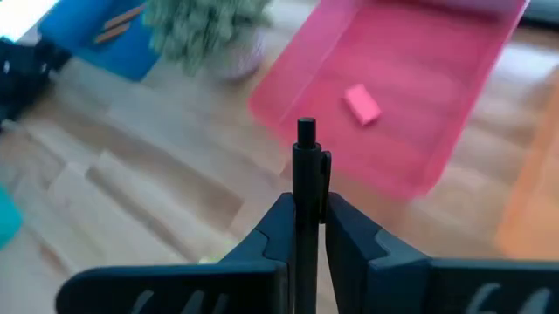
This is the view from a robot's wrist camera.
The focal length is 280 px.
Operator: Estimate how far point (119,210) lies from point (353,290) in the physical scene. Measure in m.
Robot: Just about 0.360 m.
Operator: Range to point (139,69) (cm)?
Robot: Approximately 44.1 cm.
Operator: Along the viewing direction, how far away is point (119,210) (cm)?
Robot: It's about 35.3 cm away.
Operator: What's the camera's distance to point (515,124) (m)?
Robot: Depth: 0.280 m.
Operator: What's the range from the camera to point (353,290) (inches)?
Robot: Around 2.9 in.
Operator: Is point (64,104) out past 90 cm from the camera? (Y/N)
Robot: N.
